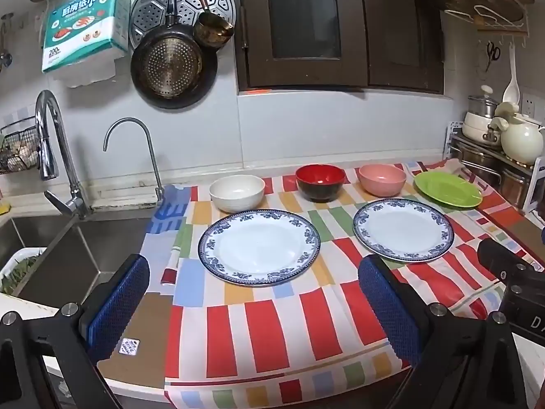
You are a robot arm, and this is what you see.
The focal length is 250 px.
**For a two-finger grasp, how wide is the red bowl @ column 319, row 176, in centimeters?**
10.2 centimeters

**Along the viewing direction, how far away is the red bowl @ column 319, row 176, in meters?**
0.626 meters

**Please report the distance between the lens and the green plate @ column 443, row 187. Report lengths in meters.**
0.585 meters

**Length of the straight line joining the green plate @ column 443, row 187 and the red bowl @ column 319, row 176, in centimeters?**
38.6 centimeters

